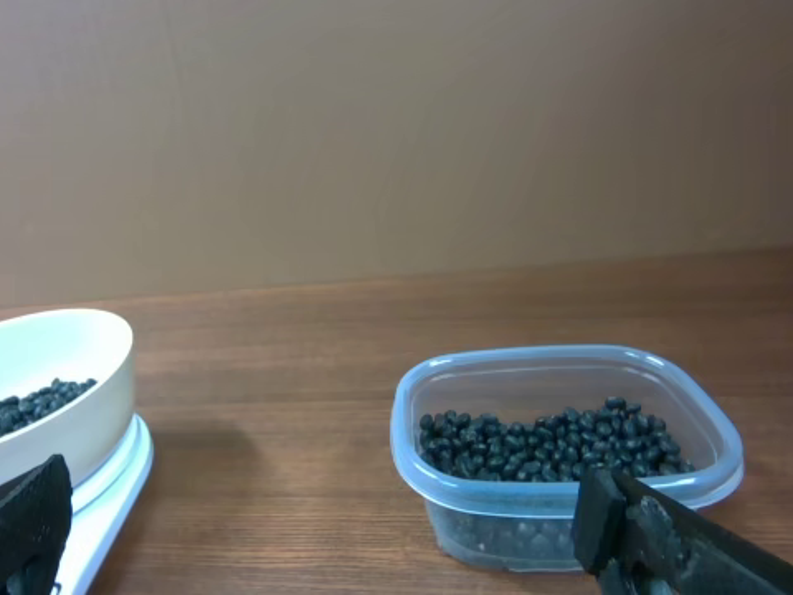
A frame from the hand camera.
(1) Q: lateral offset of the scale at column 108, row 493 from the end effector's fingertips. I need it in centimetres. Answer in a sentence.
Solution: I need to move sideways to line up with the scale at column 108, row 493, and the move is 14.0 centimetres left.
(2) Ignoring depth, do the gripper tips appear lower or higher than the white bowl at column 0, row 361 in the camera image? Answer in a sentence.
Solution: The gripper tips are lower in the camera image.
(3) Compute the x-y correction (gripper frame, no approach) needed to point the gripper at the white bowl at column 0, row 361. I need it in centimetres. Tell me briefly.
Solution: The gripper should go 24.8 centimetres left and 13.7 centimetres down.
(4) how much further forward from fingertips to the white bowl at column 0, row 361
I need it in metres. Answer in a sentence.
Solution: Counting only the direction the gripper points, the white bowl at column 0, row 361 is ahead of the jaw tips by 0.266 metres.
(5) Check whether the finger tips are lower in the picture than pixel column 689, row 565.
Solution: No.
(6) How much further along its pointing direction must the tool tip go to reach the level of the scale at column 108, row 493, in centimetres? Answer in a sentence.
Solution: In the gripper's forward direction, the gap from the tips to the scale at column 108, row 493 measures 17.8 centimetres.
